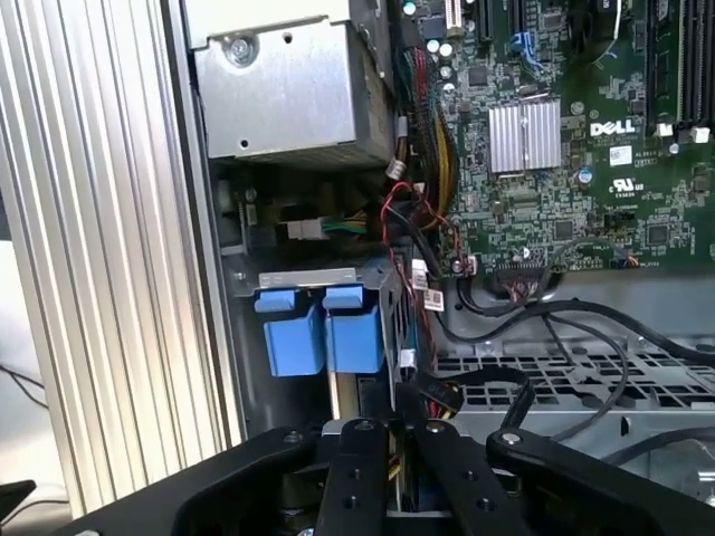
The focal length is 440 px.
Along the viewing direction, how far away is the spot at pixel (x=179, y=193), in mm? 376 millimeters.
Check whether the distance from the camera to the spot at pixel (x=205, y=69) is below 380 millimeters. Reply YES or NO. YES.
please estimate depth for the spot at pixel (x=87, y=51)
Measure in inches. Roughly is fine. 14 inches.
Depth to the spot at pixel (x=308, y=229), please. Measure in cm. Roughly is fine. 24 centimeters.
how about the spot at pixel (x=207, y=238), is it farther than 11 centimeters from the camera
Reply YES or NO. YES.
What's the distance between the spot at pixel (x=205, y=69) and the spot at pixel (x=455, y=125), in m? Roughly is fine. 0.18 meters.
